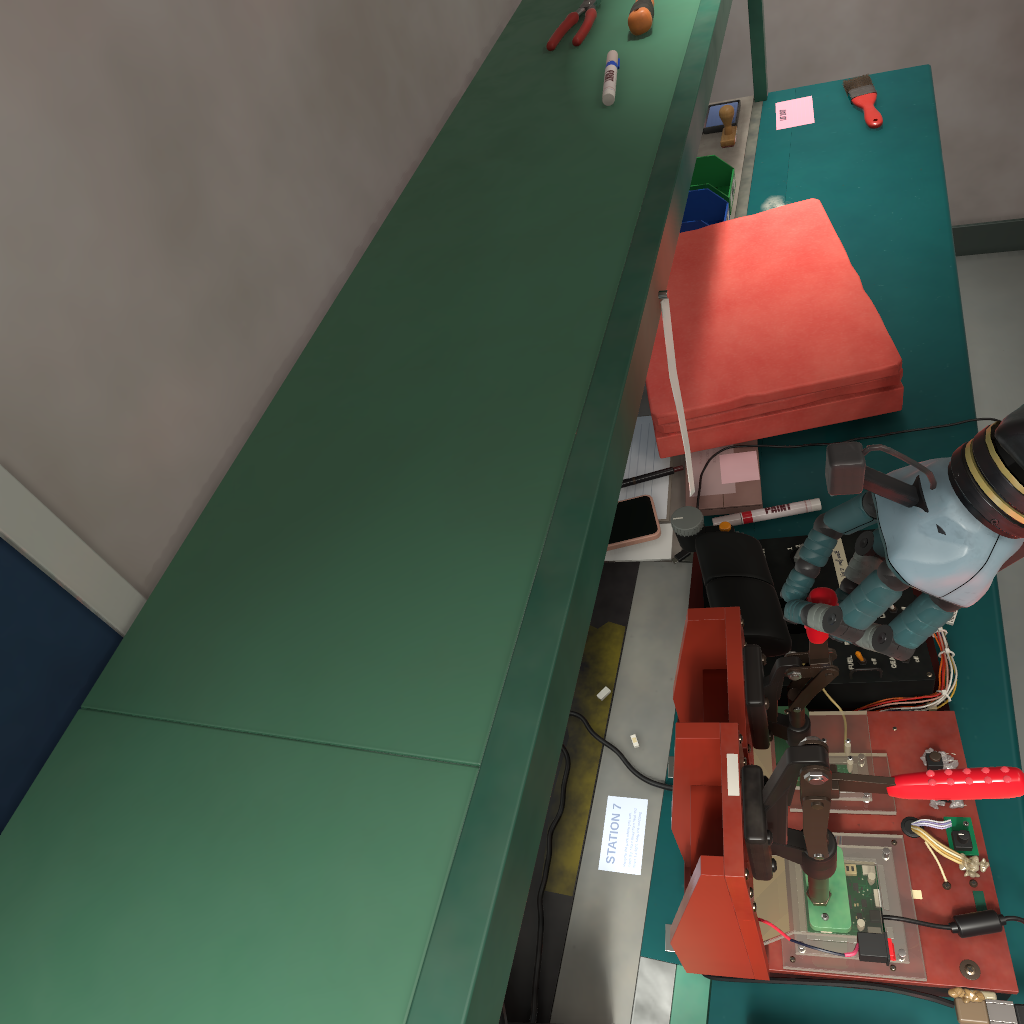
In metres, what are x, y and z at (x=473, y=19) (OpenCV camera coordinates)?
(-0.061, -0.776, 1.261)

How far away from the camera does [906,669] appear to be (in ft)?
2.645

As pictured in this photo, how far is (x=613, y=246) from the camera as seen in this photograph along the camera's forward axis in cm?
78.6

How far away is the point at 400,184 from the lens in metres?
1.060

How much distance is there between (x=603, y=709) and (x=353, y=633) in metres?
0.468

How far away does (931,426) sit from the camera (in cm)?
107.3

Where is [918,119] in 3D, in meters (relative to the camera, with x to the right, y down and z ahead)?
(0.799, -0.772, 1.573)

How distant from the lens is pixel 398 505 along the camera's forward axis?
2.072ft

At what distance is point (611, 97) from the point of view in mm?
989

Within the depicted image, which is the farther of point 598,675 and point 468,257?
point 598,675

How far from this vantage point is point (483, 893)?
41.6cm

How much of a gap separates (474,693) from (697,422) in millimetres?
709

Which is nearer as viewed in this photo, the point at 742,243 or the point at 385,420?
the point at 385,420

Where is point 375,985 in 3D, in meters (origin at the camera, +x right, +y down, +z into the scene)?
(-0.069, 0.239, 0.404)

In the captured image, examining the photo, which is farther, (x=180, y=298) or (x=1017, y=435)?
(x=180, y=298)

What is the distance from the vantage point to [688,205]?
153.2 centimetres

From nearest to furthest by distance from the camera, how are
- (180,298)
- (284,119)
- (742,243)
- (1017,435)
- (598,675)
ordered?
(1017,435)
(180,298)
(284,119)
(598,675)
(742,243)

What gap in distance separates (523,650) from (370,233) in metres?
0.677

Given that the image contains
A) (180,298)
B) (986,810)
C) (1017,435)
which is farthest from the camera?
(986,810)

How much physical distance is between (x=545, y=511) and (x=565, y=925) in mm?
472

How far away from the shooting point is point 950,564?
42.5 cm

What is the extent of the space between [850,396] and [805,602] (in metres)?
0.654

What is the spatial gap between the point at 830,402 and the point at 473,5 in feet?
2.737
